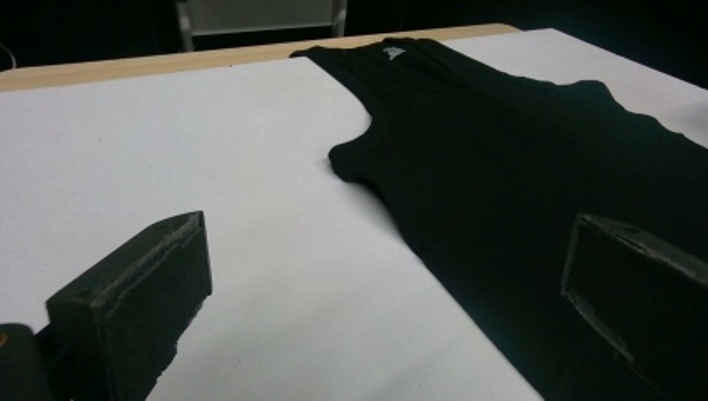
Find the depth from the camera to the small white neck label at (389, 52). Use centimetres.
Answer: roughly 45.0 cm
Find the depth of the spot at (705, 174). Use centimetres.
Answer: roughly 32.1 cm
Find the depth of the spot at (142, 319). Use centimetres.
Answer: roughly 6.2 cm
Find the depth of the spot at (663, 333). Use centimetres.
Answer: roughly 6.4 cm
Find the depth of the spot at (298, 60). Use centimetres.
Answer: roughly 40.6 cm
